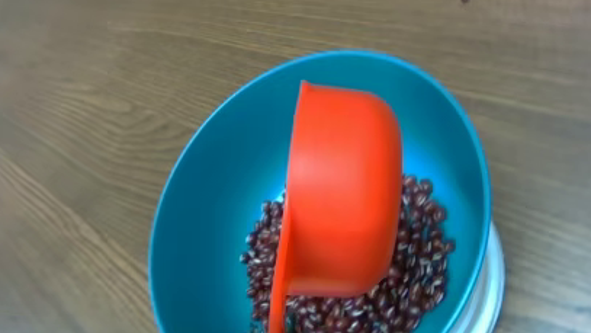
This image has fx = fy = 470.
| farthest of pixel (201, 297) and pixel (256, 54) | pixel (256, 54) |
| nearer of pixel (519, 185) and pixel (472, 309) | pixel (472, 309) |
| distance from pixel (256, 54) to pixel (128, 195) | 175 millimeters |
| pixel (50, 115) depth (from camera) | 574 millimeters |
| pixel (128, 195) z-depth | 433 millimeters |
